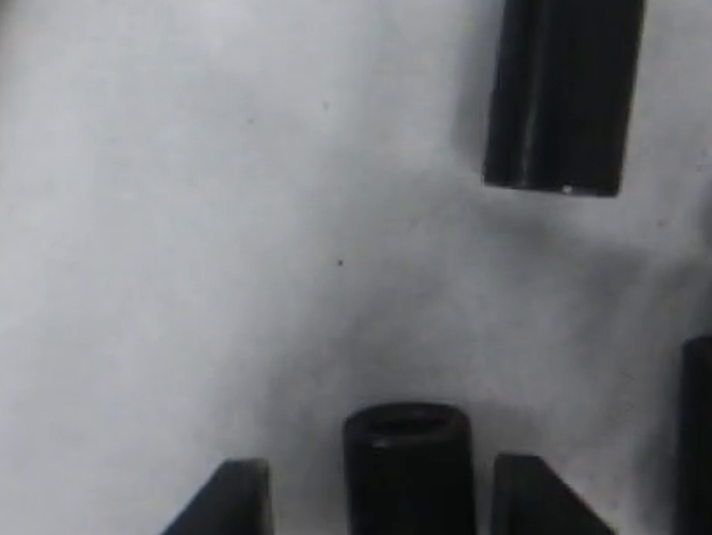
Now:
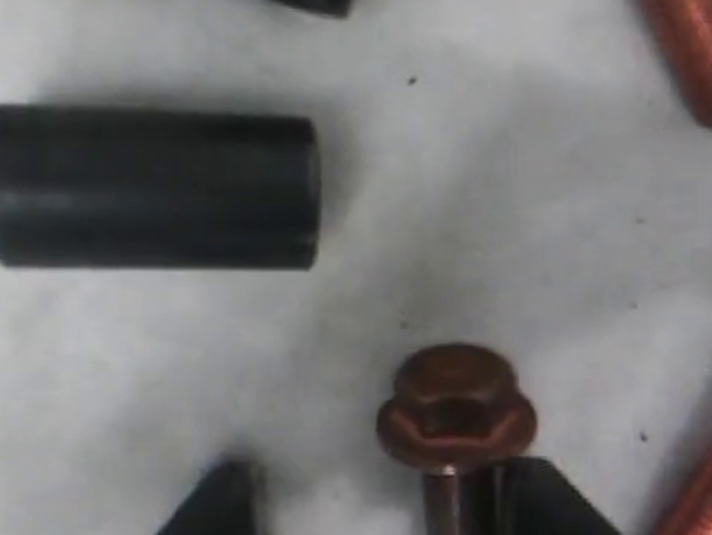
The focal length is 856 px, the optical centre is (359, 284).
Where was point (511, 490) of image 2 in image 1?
on the gripper
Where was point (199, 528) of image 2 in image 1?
on the gripper
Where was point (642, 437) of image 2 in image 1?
out of view
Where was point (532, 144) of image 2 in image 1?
out of view
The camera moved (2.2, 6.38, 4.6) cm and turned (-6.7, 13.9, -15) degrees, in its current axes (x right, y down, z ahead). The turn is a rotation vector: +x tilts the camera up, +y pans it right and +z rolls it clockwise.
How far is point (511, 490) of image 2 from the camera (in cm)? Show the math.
Match in image 1: it moves with the camera, so can't triangulate
Depth by eye ≈ 10.6 cm
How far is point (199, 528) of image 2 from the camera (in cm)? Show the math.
Match in image 1: it moves with the camera, so can't triangulate
Depth by eye ≈ 9.4 cm
